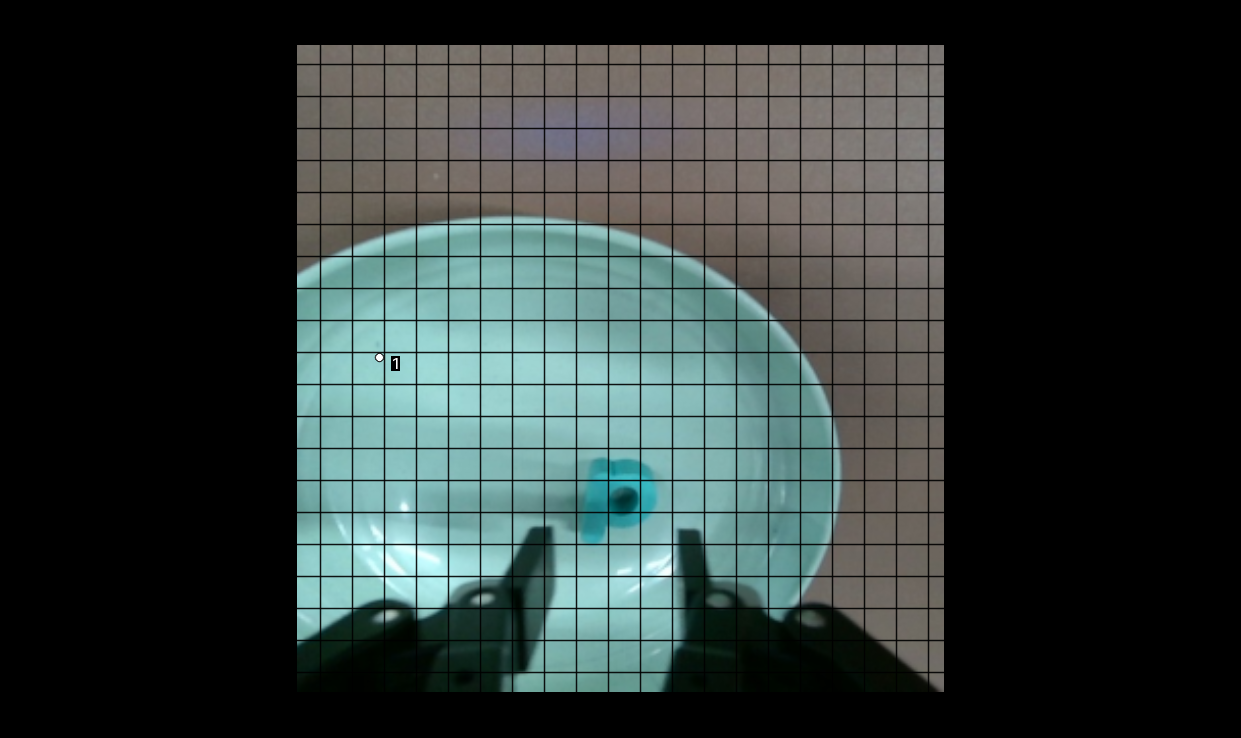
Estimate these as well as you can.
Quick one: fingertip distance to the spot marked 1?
9.5 cm
